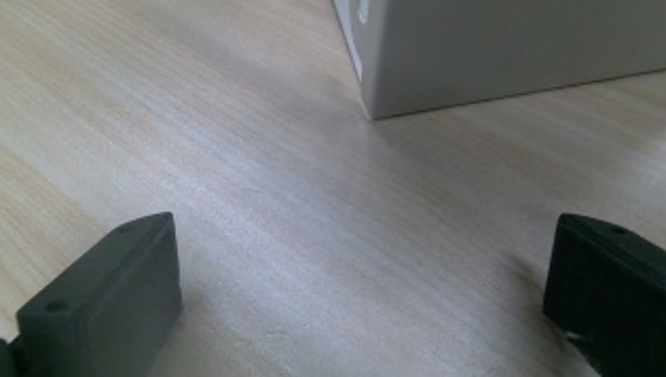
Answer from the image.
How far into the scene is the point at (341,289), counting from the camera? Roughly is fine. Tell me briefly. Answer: Around 104 millimeters.
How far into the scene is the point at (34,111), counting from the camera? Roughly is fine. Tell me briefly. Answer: Around 129 millimeters.
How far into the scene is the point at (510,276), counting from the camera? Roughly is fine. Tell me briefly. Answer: Around 107 millimeters.
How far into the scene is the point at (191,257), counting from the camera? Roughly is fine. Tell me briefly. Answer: Around 107 millimeters.
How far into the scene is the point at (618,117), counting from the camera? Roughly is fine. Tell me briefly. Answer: Around 132 millimeters.
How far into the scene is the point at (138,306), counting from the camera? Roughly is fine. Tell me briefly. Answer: Around 72 millimeters.
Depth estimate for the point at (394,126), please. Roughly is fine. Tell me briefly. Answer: The depth is 129 millimeters.
